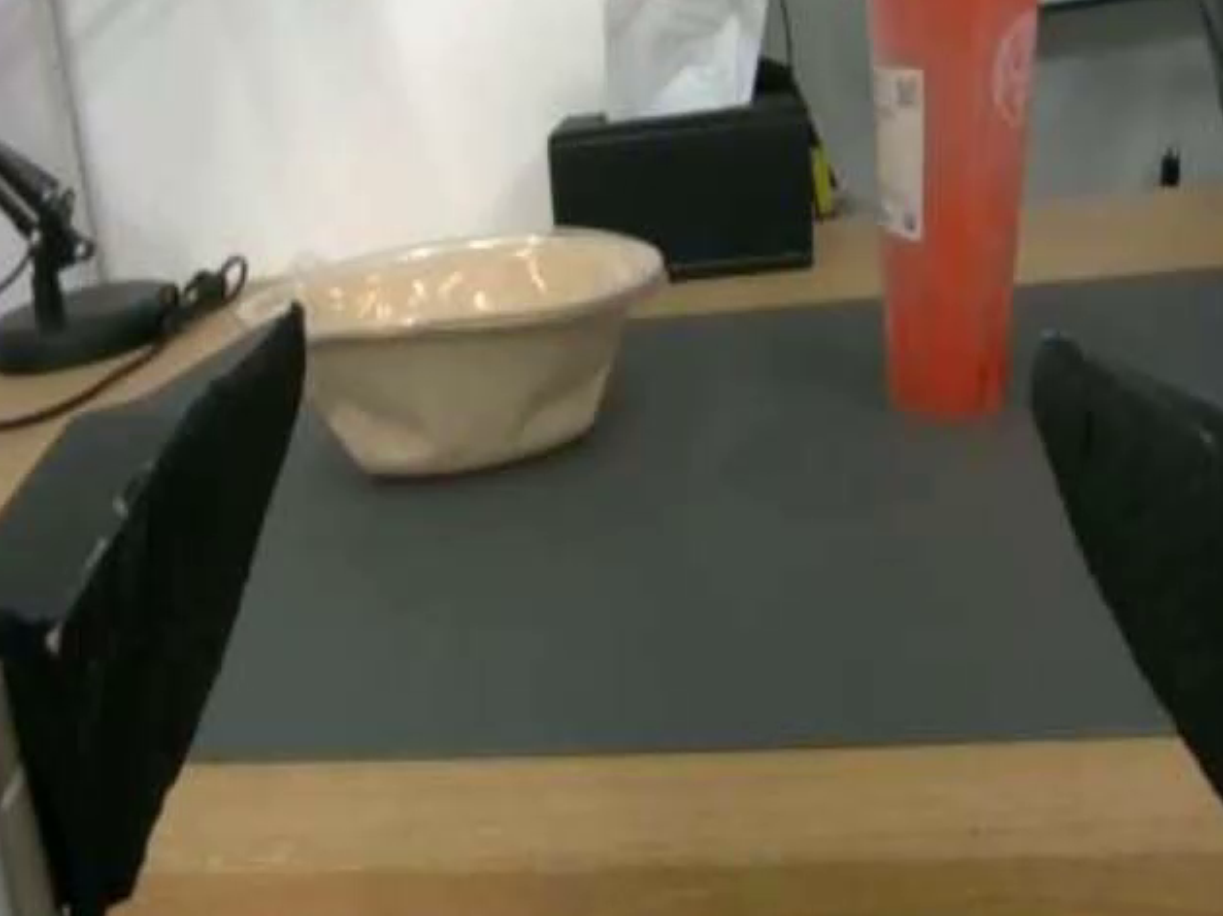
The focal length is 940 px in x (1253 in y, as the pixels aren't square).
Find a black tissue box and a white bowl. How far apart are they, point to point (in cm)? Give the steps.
Black tissue box: at (713, 187), depth ≈ 71.6 cm
White bowl: at (461, 358), depth ≈ 42.5 cm
Offset across the image ≈ 18.3 cm
Depth offset = 71.6 - 42.5 = 29.1 cm
Distance = sqrt(offset across the image^2 + depth offset^2) = sqrt(18.3^2 + 29.1^2) = 34.4 cm
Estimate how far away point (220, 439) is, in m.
0.10
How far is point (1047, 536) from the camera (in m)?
0.35
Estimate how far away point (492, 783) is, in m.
0.29
